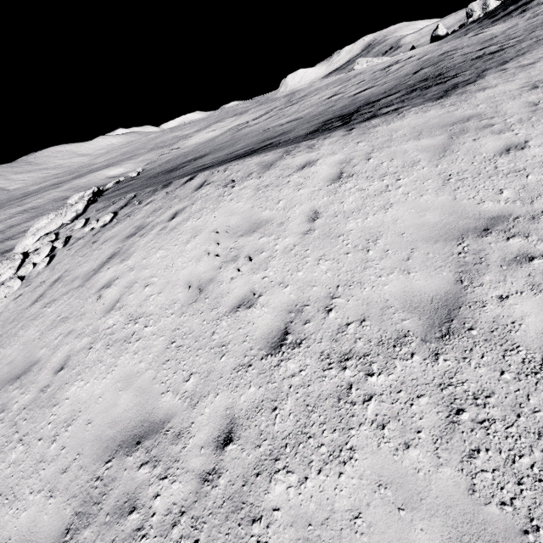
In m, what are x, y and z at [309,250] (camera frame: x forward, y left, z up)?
(5.12, -0.71, 0.39)

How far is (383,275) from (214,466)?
3406 millimetres

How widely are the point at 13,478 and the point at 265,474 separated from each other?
4109 mm

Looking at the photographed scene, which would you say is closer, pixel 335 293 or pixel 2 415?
pixel 335 293

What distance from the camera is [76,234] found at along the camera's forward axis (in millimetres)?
10805

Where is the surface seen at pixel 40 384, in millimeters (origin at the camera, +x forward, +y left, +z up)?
(5293, 4507, -2208)

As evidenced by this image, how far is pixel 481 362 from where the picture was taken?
2.94m

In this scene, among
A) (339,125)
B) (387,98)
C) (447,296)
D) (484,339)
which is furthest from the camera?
(387,98)

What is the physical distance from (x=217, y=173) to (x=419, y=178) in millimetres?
5532

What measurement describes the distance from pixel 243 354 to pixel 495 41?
69.4 ft

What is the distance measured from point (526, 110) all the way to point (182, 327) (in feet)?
28.8

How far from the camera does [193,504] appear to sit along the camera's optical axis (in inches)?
119

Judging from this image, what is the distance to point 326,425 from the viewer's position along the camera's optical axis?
3.05m

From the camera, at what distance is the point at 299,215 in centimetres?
590

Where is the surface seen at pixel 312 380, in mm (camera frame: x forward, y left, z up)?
(3443, -522, -1383)

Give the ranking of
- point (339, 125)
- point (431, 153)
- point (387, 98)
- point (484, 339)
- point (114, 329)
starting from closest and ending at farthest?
1. point (484, 339)
2. point (114, 329)
3. point (431, 153)
4. point (339, 125)
5. point (387, 98)

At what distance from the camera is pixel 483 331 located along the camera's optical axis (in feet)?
10.3

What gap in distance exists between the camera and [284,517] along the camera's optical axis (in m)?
2.66

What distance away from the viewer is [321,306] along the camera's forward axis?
4.16 metres

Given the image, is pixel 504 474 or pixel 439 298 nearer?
pixel 504 474

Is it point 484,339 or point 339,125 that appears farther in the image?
point 339,125

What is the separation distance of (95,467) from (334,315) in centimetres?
392

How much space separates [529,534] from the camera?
2082 millimetres
